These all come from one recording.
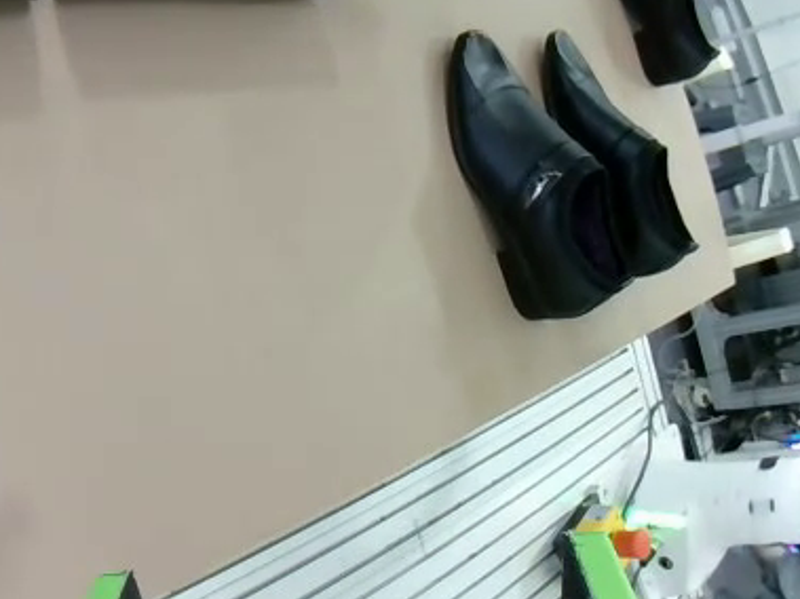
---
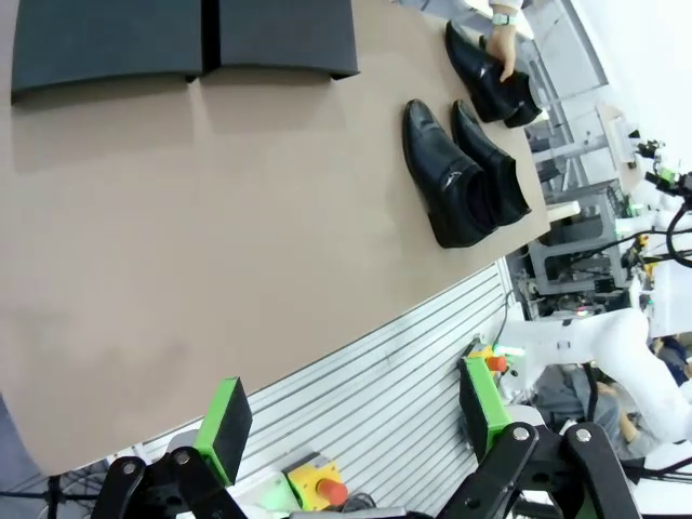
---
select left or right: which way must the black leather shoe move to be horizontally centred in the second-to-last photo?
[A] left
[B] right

A

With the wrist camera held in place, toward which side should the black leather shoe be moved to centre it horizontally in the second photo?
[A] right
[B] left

B

